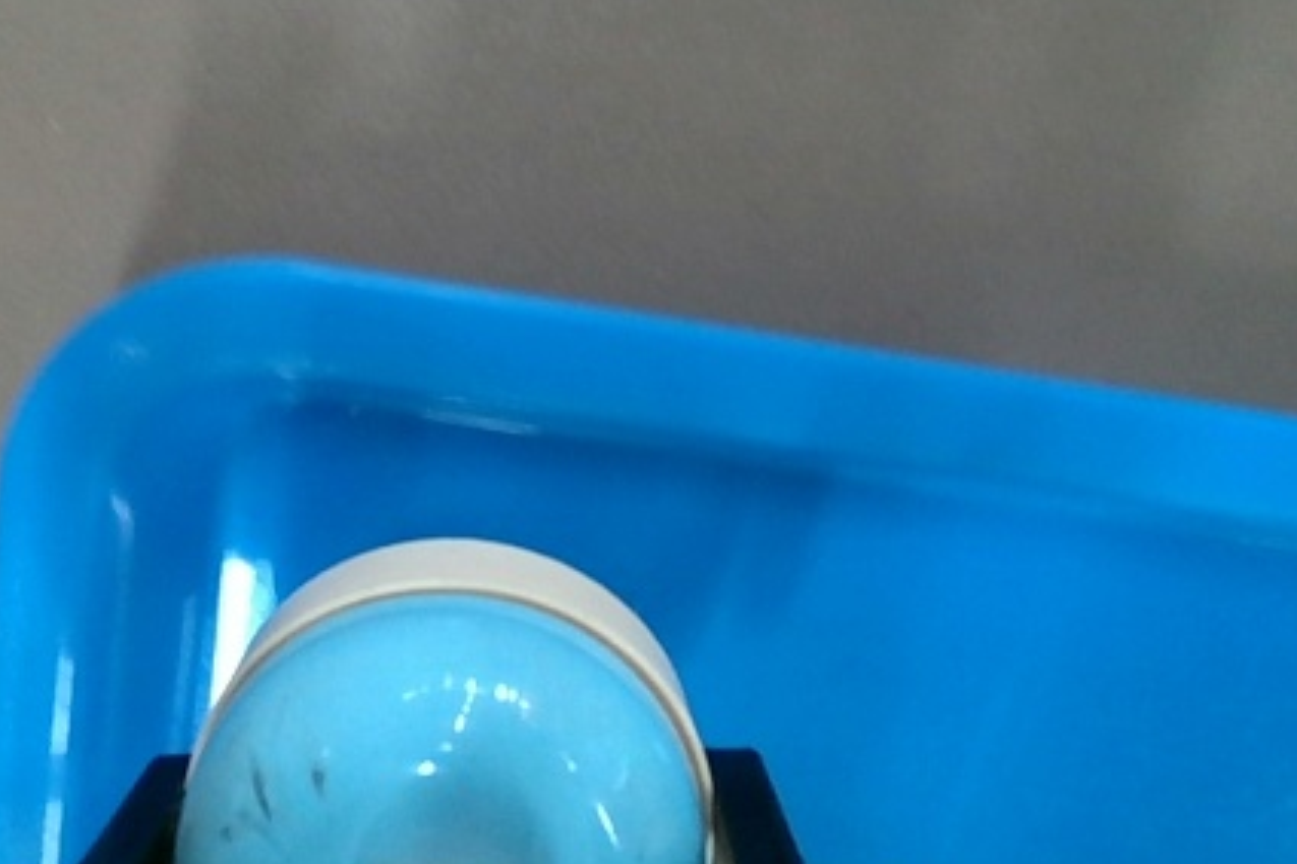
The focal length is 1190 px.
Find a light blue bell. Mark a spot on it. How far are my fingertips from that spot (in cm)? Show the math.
Where the fingertips would meet: at (453, 798), depth ~ 16.4 cm
Light blue bell: at (434, 807), depth ~ 11.4 cm
Forward = object depth - fingertip depth = 11.4 - 16.4 = -5.0 cm
Right of the fingertips ~ 0.1 cm
Down from the fingertips ~ -1.7 cm
Straight-line distance = sqrt(forward**2 + right**2 + down**2) = sqrt((-5.0)**2 + 0.1**2 + (-1.7)**2) = 5.3 cm
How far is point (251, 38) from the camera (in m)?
0.17
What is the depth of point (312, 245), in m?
0.18
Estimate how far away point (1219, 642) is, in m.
0.19
